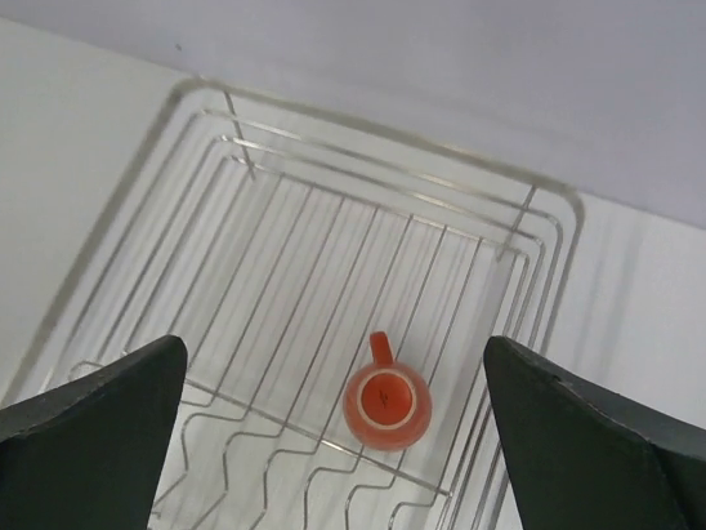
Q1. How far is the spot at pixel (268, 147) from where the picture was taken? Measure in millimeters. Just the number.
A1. 470

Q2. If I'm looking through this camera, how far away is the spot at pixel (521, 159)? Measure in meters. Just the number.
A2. 0.430

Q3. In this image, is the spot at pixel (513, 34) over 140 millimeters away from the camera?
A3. Yes.

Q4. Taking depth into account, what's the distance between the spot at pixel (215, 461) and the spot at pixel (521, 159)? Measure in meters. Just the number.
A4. 0.351

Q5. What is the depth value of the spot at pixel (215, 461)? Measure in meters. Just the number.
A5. 0.390

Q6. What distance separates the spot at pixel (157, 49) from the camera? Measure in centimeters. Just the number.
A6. 49.9

